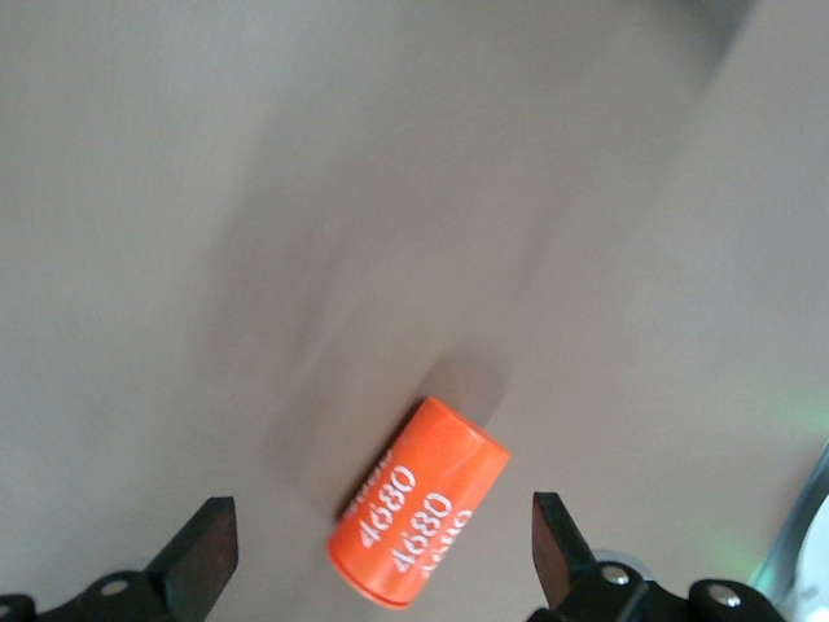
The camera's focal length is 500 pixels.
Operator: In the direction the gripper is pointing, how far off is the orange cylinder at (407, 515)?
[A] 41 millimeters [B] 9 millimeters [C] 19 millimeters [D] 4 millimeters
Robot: [A] 41 millimeters
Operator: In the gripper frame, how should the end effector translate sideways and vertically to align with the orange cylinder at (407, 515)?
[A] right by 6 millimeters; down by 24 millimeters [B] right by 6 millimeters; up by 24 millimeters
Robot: [A] right by 6 millimeters; down by 24 millimeters
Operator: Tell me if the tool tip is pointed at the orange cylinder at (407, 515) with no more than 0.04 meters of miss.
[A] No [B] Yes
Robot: [B] Yes
